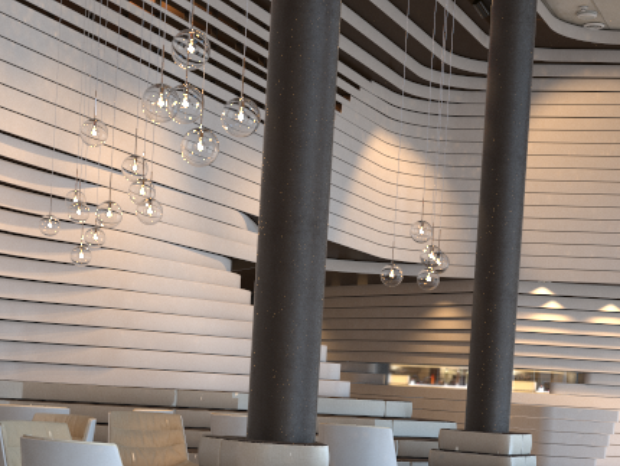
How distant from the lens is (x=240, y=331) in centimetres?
1266

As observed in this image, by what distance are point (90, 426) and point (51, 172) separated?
4.26 meters

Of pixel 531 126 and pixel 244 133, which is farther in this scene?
pixel 531 126

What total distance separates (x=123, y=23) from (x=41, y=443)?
7.60 metres

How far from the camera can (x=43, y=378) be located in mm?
11400

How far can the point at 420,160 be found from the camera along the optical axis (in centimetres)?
1898

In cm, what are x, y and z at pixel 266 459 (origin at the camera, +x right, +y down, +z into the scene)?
(-22, 116, 644)

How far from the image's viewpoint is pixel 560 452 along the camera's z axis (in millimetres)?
18335

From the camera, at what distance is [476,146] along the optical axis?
19060 mm

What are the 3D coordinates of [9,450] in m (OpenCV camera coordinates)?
(-1.46, 1.05, 6.03)

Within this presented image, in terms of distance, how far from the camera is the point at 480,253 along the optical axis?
35.9 feet

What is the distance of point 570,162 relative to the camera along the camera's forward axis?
61.7 ft

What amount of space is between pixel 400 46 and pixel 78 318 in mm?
7686

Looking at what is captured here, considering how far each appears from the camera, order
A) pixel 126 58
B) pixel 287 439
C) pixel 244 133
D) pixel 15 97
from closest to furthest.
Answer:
pixel 244 133
pixel 287 439
pixel 15 97
pixel 126 58

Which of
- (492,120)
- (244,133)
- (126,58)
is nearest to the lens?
(244,133)

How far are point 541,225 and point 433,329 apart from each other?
2600mm

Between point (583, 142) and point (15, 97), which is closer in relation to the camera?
point (15, 97)

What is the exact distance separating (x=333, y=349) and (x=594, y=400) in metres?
4.58

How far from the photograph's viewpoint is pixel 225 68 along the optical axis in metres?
13.9

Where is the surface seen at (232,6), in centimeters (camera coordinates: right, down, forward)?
(-85, -241, 1424)

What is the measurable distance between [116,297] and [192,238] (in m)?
1.52

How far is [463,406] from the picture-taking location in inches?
773

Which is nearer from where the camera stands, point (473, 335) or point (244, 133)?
point (244, 133)
